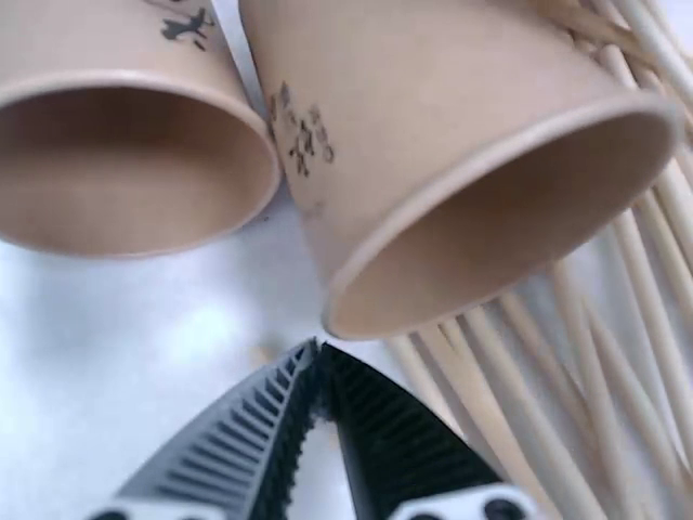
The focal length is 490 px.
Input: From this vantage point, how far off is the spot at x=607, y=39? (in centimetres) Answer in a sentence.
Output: In this image, the depth of the spot at x=607, y=39 is roughly 13.8 centimetres.
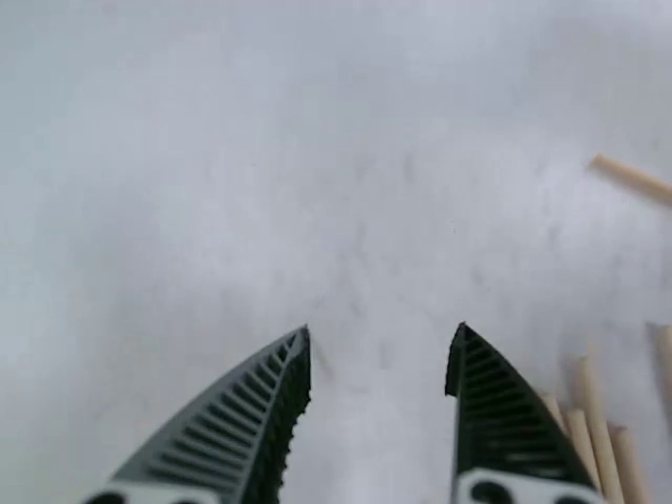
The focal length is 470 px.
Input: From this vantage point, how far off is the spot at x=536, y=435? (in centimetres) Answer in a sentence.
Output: In this image, the depth of the spot at x=536, y=435 is roughly 8.7 centimetres.
